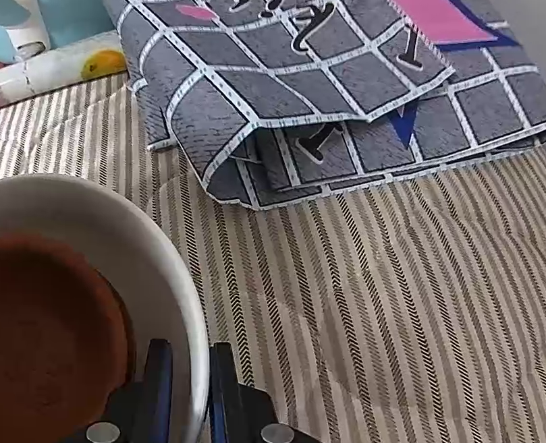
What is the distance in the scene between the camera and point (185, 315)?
9.7 centimetres

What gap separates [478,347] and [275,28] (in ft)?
0.667

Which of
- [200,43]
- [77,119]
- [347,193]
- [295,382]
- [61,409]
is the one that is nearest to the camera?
[61,409]

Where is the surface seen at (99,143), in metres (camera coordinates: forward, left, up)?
(0.239, 0.106, 0.050)

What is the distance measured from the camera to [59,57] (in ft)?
0.828

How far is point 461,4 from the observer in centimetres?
24.2

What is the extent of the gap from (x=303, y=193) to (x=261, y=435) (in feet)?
0.497

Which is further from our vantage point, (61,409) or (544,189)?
(544,189)

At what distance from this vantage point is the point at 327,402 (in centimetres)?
15.7

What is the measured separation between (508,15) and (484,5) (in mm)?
175

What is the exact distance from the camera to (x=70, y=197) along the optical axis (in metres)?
0.115

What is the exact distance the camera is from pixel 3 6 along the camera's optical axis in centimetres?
21.1

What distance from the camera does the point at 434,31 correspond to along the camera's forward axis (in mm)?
235

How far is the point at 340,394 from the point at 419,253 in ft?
0.262

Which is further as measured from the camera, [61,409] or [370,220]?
[370,220]

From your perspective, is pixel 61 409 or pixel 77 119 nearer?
pixel 61 409

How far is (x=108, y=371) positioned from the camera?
0.102 m

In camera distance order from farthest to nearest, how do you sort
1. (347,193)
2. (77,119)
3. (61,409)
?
(77,119) > (347,193) > (61,409)

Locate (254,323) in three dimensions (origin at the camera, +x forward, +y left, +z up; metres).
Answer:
(0.176, 0.007, -0.044)

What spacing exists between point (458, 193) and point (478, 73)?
3.22 inches

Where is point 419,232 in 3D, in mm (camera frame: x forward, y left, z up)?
(206, -76, -5)

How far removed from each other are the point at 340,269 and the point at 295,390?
0.197 ft

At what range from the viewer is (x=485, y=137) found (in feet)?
0.732
